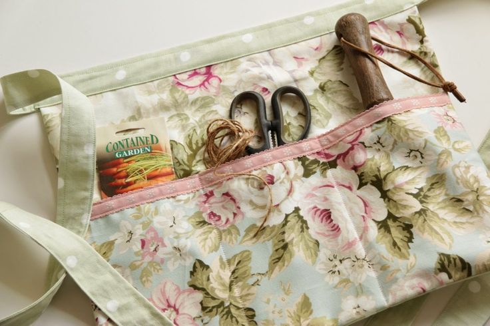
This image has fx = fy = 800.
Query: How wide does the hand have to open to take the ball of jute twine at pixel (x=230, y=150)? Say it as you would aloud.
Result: six centimetres
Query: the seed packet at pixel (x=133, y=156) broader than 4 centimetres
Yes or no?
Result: yes
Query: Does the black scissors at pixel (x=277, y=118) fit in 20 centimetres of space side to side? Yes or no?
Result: yes
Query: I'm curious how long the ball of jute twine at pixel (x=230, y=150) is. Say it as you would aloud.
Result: twelve centimetres
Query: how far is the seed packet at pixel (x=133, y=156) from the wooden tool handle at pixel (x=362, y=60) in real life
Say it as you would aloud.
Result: twenty-six centimetres
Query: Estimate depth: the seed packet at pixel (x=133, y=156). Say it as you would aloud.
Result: eighty-three centimetres
